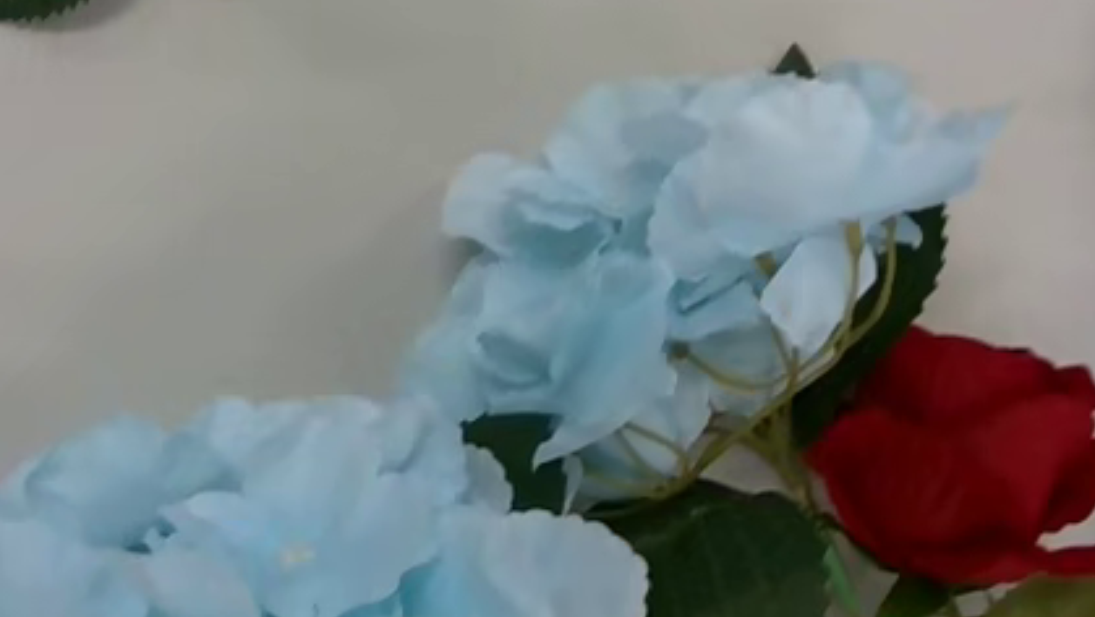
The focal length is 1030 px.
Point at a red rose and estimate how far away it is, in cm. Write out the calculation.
Pixel: (955, 461)
Edges: (946, 581), (999, 349)
Size in pixels = sqrt((999 - 946)^2 + (581 - 349)^2) = 238 px
Real size: about 5.8 cm
Depth = focal length * real size / size in pixels = 1030 * 5.8 / 238 = 25.1 cm
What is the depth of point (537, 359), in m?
0.22
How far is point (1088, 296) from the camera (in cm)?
34.2
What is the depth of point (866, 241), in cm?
23.2
